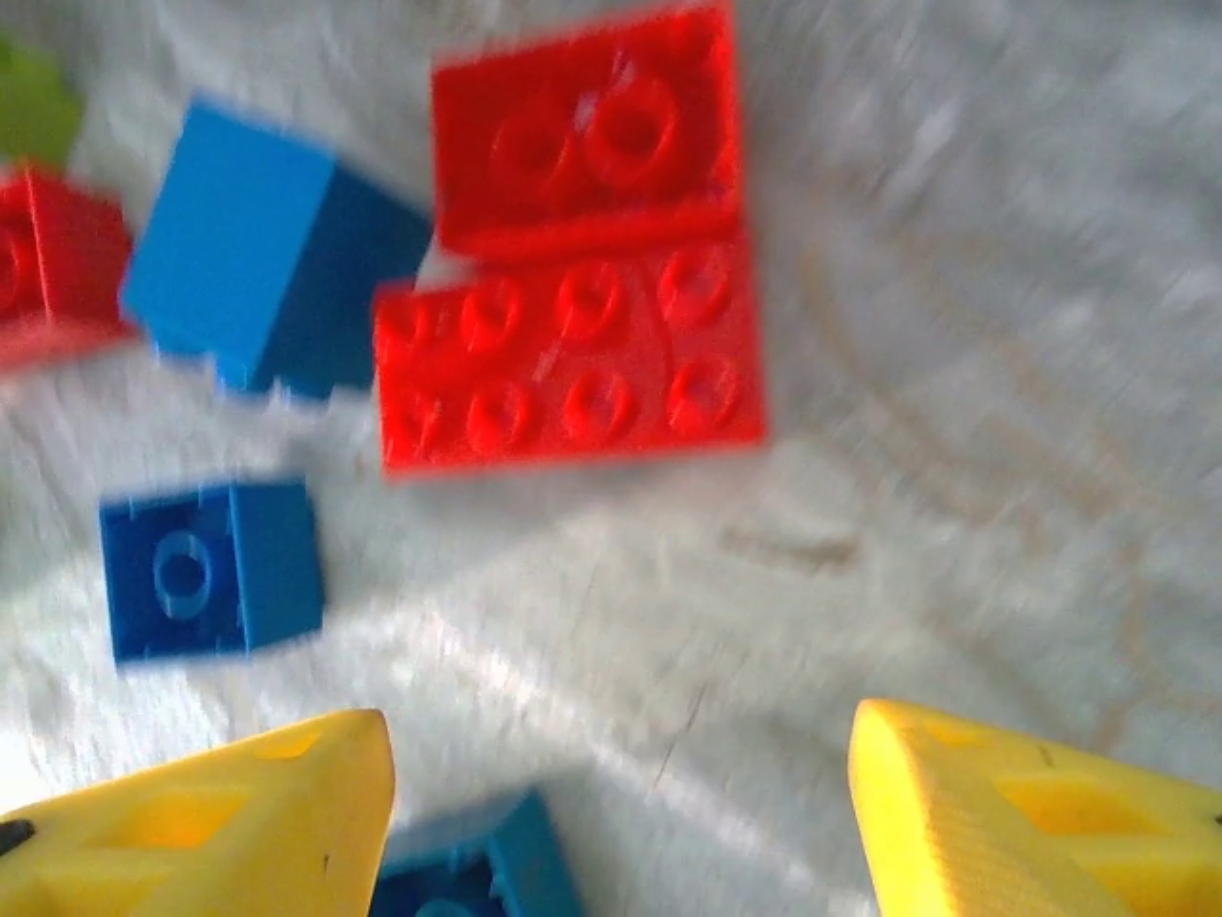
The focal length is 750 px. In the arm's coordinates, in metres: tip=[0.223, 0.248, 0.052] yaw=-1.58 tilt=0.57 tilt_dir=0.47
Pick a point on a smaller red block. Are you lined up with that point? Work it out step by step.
Smaller red block: pixel (592, 358)
Spot straight below the gripper: (683, 674)
Error right in the image ≈ -0.008 m
Error up in the image ≈ 0.052 m
Image right, in the arm's axes = (cos(yaw), sin(yaw)) = (cos(-1.58), sin(-1.58)) = (-0.009, -1.000)
Image up, in the arm's axes = (-sin(yaw), cos(yaw)) = (1.000, -0.009)
Move = error right × image right + error up × image up = -0.008 × (-0.009, -1.000) + 0.052 × (1.000, -0.009) = (0.052, 0.008) m
Goal = tip + move = (0.223, 0.248) + (0.052, 0.008) = (0.275, 0.256) m
Length of the move = √(0.052² + 0.008²) = 0.053 m
Lined up (within 0.02 m)? 0.053 ≥ 0.02, so no
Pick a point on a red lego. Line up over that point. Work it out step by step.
Red lego: pixel (583, 142)
Spot straight below the gripper: (683, 674)
Error right in the image ≈ -0.009 m
Error up in the image ≈ 0.086 m
Image right, in the arm's axes = (cos(yaw), sin(yaw)) = (cos(-1.58), sin(-1.58)) = (-0.009, -1.000)
Image up, in the arm's axes = (-sin(yaw), cos(yaw)) = (1.000, -0.009)
Move = error right × image right + error up × image up = -0.009 × (-0.009, -1.000) + 0.086 × (1.000, -0.009) = (0.086, 0.008) m
Goal = tip + move = (0.223, 0.248) + (0.086, 0.008) = (0.309, 0.256) m
Length of the move = √(0.086² + 0.008²) = 0.086 m
Lined up before moving (within 0.02 m)? 0.086 ≥ 0.02, so no
